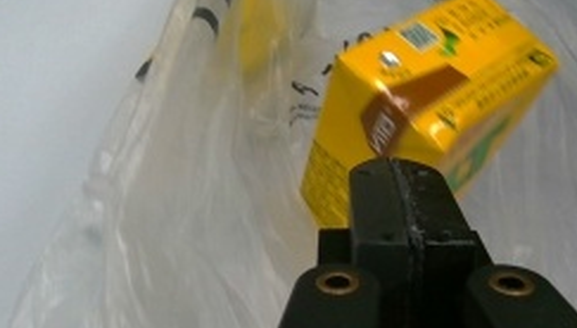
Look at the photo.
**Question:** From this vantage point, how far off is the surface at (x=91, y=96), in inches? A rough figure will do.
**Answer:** Its depth is about 10 inches.

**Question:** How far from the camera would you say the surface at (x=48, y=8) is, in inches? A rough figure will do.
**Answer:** 11 inches or so.

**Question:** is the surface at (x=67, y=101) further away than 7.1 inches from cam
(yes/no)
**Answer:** Yes

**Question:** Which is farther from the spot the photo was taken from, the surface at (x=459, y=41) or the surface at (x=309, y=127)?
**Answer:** That would be the surface at (x=309, y=127).

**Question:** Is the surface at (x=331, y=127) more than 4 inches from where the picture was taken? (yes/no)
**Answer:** Yes

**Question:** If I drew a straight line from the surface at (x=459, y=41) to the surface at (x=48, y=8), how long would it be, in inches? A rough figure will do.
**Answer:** Approximately 9 inches.

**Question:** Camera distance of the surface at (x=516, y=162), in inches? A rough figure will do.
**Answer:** Estimated at 10 inches.

